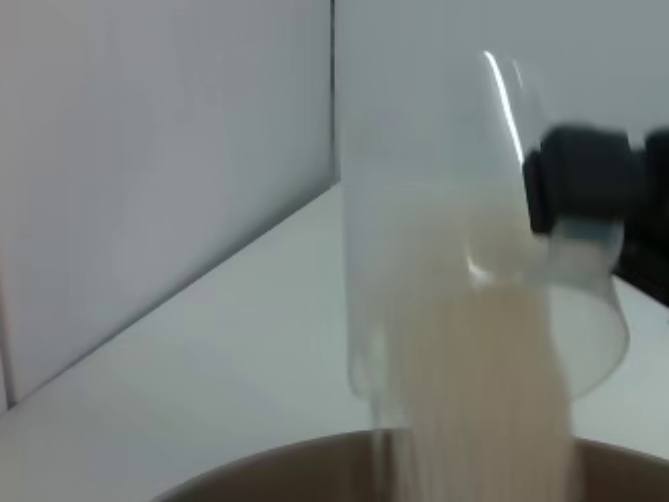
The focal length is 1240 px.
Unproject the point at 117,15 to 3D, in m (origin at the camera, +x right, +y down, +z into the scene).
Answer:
(-0.105, -0.114, 0.615)

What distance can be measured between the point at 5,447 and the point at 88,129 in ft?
0.524

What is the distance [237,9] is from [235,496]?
1.390 feet

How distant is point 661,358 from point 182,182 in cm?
27.6

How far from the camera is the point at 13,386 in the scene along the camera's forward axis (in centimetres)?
57.6

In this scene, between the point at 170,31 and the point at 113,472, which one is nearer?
the point at 113,472

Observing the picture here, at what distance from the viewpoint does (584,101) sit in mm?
847

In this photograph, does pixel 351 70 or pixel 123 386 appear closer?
pixel 123 386

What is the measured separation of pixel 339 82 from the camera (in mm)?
891

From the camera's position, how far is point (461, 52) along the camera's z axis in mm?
859

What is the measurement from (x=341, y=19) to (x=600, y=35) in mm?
176

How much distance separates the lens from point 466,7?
846 millimetres

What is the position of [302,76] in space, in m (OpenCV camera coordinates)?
(-0.021, -0.116, 0.837)

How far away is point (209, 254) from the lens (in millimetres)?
744

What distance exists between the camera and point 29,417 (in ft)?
1.862

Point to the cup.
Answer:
(410, 254)

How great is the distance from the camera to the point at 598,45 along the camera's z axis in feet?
2.727

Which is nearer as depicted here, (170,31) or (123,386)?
(123,386)
